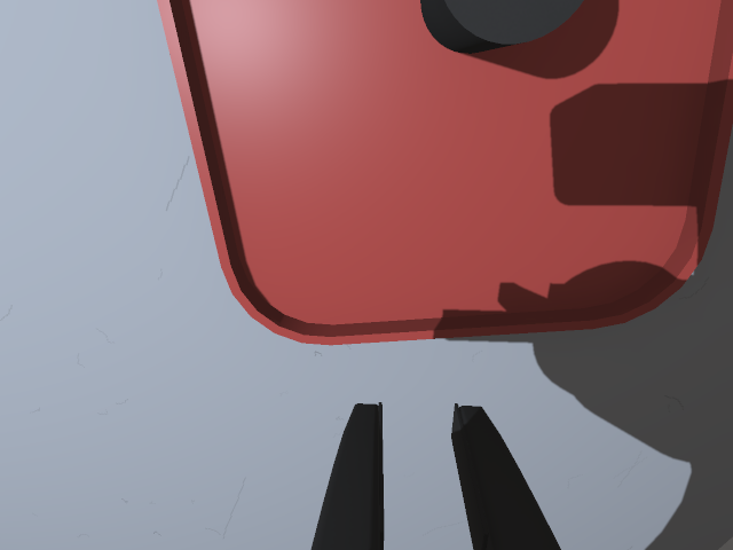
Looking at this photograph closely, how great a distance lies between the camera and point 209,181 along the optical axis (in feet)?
0.682

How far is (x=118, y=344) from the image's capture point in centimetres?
26.3

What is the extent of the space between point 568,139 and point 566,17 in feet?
0.299

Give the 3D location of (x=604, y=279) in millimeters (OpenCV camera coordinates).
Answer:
(115, 2, 229)

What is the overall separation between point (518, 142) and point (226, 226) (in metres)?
0.137

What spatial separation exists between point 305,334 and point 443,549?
188mm

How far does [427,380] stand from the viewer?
0.261 meters

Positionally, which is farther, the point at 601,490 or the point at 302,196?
the point at 601,490

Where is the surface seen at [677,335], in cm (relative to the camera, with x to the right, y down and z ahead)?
(15.9, 3.1, 24.2)

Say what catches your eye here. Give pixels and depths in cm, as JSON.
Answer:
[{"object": "tray", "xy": [452, 163], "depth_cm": 21.1}]

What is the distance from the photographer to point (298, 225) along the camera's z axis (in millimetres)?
227

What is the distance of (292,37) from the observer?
7.67 inches

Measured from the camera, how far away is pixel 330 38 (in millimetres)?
194

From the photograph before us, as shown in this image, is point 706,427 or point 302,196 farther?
point 706,427

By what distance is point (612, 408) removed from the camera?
26.2cm

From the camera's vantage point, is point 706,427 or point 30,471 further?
point 30,471

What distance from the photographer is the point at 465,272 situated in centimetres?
23.2
